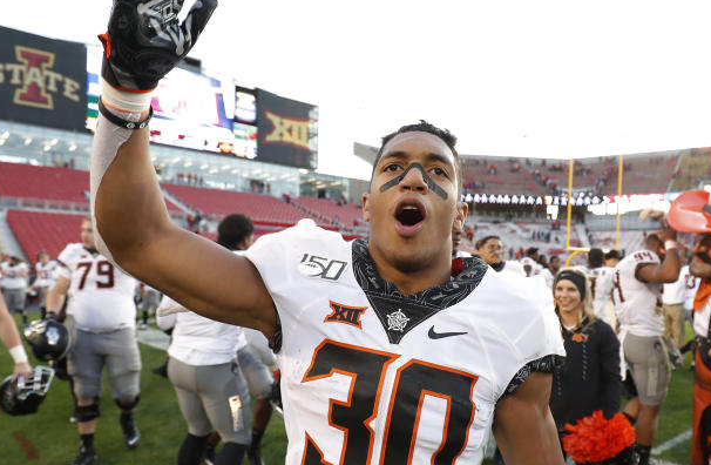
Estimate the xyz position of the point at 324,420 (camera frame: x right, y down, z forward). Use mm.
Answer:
(-82, 504, 1370)

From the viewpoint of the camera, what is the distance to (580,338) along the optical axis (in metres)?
3.50

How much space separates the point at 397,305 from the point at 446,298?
0.14 meters

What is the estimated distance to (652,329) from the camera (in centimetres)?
491

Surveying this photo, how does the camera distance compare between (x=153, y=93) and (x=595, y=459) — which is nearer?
(x=153, y=93)

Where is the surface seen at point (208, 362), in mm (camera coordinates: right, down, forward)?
(-1054, 935, 3715)

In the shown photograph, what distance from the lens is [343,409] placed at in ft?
4.37

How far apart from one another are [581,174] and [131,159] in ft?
195

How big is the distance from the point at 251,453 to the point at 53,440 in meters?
2.36

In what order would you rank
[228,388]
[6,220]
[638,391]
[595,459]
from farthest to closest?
[6,220]
[638,391]
[228,388]
[595,459]

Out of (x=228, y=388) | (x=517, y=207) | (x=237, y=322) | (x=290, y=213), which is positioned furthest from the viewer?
(x=517, y=207)

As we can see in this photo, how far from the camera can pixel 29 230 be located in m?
24.3

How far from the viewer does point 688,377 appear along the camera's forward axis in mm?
8430

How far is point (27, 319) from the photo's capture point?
13.8 meters

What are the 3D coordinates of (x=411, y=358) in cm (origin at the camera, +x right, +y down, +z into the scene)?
(15, 33, 134)

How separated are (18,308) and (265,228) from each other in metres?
20.4

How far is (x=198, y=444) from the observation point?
12.4 feet

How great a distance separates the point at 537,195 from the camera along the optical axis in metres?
52.5

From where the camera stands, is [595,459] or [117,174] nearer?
[117,174]

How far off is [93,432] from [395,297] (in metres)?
4.59

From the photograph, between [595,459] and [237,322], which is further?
[595,459]

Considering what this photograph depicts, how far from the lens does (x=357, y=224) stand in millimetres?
40869

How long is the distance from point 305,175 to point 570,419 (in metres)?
51.7
